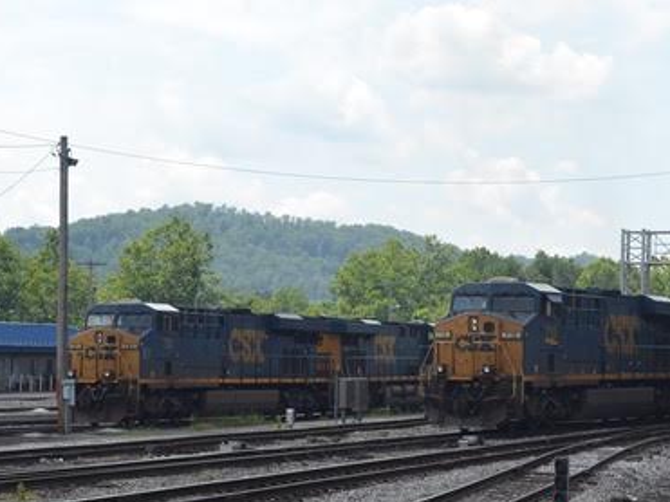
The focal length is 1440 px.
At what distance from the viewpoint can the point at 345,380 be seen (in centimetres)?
4881

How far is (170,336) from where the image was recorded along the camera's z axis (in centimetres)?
4549

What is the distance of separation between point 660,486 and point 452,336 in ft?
41.4

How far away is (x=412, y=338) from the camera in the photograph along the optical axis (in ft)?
203

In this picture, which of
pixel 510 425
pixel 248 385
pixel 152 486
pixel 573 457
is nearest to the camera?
pixel 152 486

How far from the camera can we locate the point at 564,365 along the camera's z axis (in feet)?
131

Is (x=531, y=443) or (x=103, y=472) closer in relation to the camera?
(x=103, y=472)

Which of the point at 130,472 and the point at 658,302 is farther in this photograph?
the point at 658,302

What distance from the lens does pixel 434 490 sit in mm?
25961

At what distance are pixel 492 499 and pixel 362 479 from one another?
3.55 meters

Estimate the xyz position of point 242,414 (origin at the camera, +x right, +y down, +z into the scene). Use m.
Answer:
(-3.16, 5.63, 49.89)

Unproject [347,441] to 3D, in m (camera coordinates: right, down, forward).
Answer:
(0.33, 5.03, 38.06)

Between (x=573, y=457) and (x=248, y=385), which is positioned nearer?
(x=573, y=457)

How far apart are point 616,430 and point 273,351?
15.0 m

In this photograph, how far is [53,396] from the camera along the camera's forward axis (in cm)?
7897

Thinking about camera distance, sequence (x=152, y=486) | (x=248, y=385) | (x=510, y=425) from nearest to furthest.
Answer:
(x=152, y=486), (x=510, y=425), (x=248, y=385)

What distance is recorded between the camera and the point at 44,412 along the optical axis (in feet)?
181

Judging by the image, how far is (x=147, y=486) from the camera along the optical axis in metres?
26.6

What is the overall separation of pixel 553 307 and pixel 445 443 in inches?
198

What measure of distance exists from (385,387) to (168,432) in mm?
16538

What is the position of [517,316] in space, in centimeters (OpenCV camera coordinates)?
(490, 177, 3853)

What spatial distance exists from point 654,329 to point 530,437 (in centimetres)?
959

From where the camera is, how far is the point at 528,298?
38.7m
